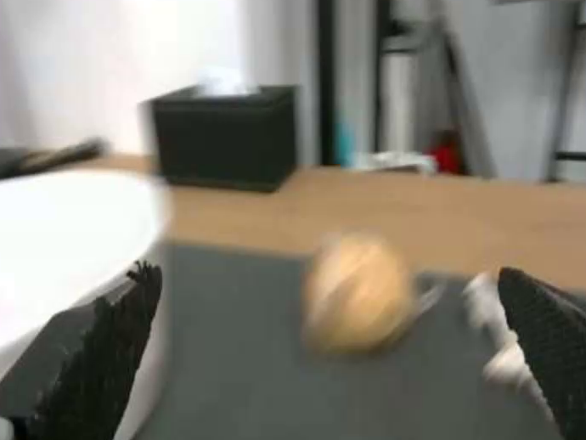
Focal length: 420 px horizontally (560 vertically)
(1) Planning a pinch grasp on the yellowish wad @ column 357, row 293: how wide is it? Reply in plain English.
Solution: Around 8.5 centimetres, I'd say.
